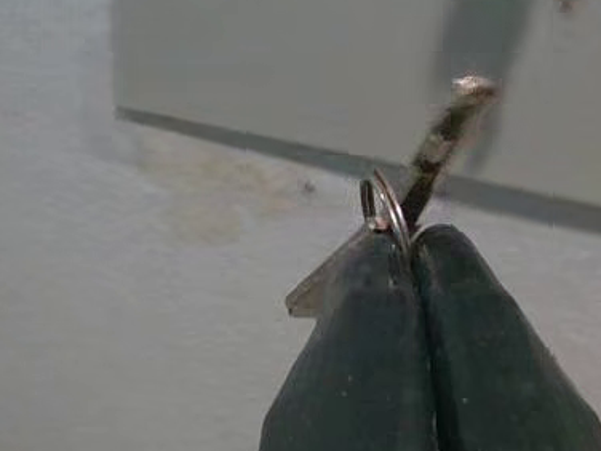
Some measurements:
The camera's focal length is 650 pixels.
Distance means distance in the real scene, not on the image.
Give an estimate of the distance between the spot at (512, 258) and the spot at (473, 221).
19 mm
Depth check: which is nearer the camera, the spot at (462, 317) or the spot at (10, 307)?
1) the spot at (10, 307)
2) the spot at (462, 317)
2
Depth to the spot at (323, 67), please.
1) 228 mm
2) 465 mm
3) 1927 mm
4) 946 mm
1
